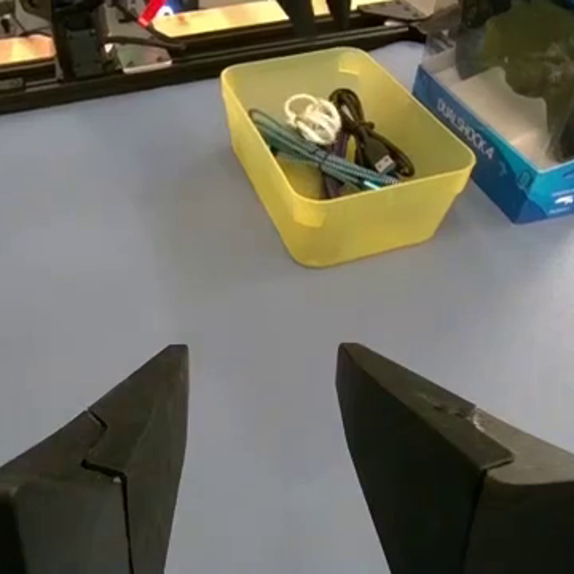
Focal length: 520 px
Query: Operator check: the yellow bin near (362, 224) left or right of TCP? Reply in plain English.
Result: The lateral correction needed for the yellow bin is to the right.
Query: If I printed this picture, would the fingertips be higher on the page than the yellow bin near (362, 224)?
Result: No.
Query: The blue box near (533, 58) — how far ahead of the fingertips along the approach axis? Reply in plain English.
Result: Measured along the approach axis, the fingertips are short of the blue box by 276 mm.
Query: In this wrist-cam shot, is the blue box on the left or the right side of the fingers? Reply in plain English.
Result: Aligning the TCP with the blue box requires a shift to the right.
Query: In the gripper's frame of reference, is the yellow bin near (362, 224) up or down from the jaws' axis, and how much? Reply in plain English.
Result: The TCP, moving up or down in the gripper's own frame to center on the yellow bin near (362, 224), needs to go 25 mm down.
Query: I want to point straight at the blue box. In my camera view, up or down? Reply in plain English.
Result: To face the blue box head-on, the arm should shift in its camera frame up.
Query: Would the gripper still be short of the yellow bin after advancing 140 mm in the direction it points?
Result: Yes.
